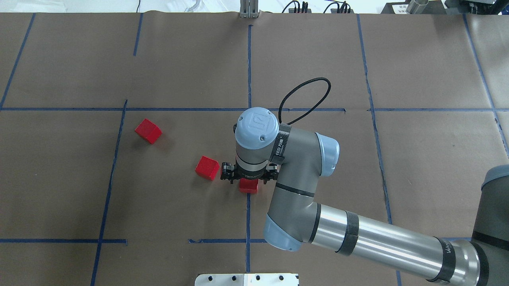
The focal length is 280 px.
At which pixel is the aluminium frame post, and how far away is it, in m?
(248, 8), 0.992 m
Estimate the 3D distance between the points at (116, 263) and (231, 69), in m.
0.671
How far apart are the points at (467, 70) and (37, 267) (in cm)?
143.9
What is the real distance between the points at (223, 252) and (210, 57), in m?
0.637
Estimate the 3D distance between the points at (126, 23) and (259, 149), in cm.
83.6
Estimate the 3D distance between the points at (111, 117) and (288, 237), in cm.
69.8
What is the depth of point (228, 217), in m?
0.778
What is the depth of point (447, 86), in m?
0.934
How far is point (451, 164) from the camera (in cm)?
83.4
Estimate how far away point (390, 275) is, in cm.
72.8
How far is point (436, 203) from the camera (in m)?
0.794
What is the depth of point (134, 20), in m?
1.024
